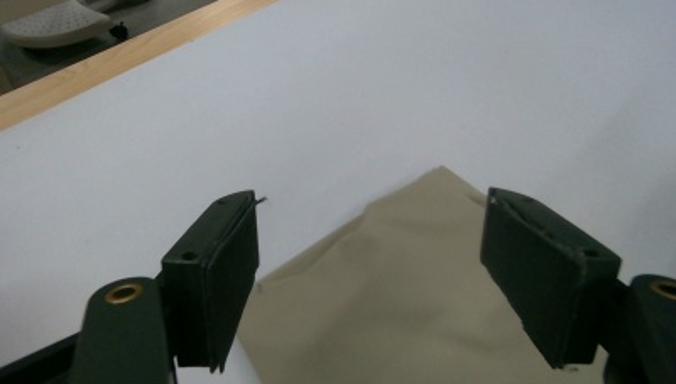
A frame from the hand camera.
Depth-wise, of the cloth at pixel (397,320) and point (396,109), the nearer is the cloth at pixel (397,320).
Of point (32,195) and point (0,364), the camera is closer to point (0,364).
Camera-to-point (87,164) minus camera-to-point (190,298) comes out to 19.7 cm.
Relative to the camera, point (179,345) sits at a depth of 7.0 cm.
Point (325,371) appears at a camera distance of 17.3 cm.
